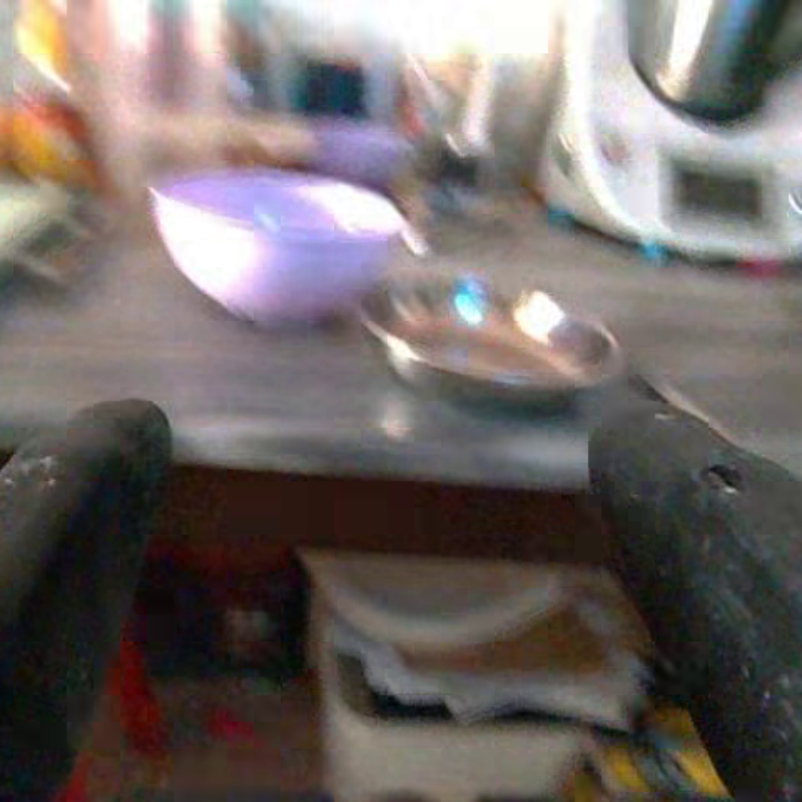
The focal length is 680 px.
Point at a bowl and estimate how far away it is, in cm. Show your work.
Location: (284, 246)
Edge pixels: (167, 247), (391, 247)
Size in pixels = 391 − 167 = 224 px
Actual size ≈ 12.2 cm
Distance = focal length × actual size ÷ size in pixels = 680 × 12.2 ÷ 224 = 37.0 cm
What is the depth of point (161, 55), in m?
0.525
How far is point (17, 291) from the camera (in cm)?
36.3
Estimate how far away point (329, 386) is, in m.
0.314
